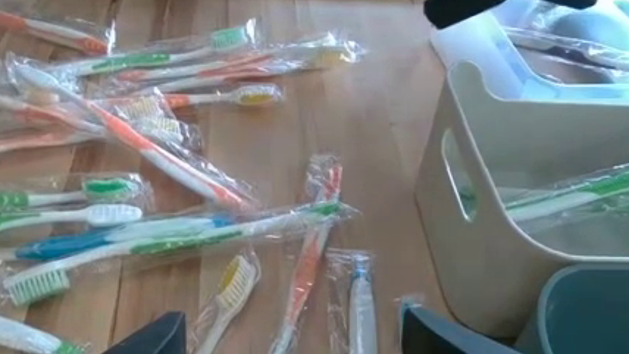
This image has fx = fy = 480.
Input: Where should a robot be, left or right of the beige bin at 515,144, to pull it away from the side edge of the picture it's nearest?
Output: Left
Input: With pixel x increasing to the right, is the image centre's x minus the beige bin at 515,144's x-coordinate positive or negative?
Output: Negative
